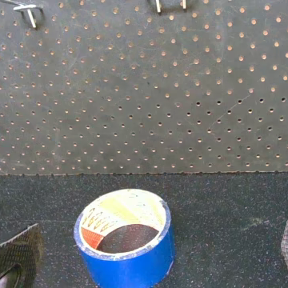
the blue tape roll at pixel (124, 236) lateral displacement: Left 45 millimeters
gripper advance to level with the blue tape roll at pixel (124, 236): 135 millimeters
